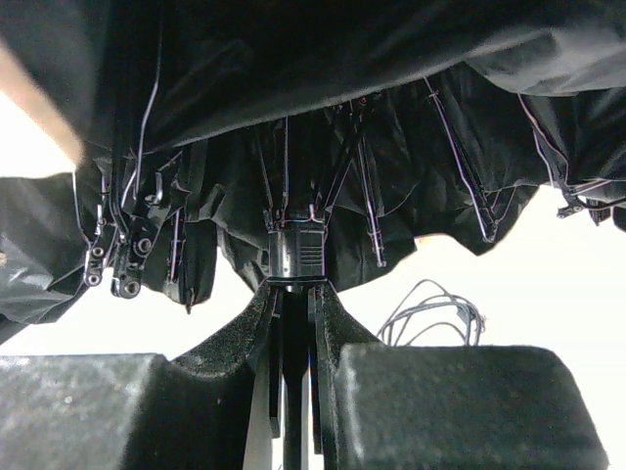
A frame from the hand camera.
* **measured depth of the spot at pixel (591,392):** 392mm
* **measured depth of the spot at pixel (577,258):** 473mm
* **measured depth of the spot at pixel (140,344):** 652mm
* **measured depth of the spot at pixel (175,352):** 668mm
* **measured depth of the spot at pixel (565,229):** 504mm
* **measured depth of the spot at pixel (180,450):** 37mm
